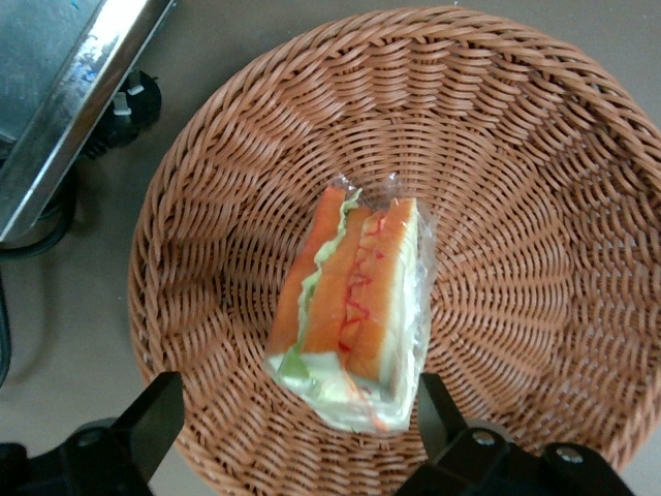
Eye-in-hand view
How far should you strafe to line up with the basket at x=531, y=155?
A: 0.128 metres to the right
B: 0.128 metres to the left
A
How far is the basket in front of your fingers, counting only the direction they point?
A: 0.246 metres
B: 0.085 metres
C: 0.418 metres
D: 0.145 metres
B
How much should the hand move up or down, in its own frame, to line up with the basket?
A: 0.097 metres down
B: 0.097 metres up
B
